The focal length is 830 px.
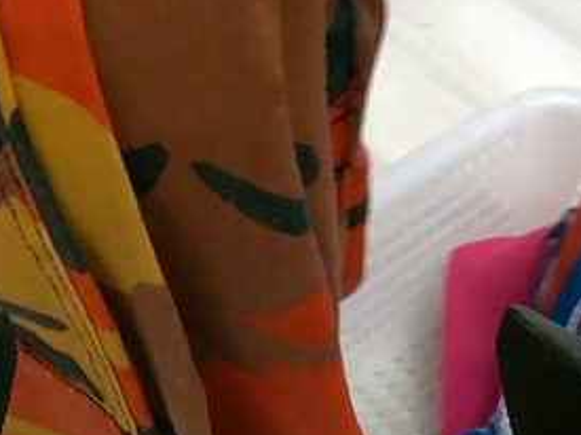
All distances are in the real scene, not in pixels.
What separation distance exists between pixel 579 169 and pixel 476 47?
21.0 cm

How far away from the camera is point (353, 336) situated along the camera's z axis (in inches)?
18.85

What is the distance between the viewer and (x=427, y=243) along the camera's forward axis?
47.9 centimetres

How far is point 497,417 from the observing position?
408mm

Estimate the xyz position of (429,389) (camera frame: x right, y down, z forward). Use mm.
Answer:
(79, 98, 470)

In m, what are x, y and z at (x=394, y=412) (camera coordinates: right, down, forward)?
(0.058, 0.110, 0.462)

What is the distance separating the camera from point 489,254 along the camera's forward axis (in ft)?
1.551

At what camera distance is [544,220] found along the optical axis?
1.695ft

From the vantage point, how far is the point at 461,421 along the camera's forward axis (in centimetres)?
42.8

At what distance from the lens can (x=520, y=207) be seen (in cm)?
51.0

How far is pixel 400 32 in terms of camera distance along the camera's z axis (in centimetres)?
68.6

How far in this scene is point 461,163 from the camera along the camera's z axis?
1.507 ft

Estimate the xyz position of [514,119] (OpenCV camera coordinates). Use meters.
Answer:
(0.126, -0.055, 0.472)
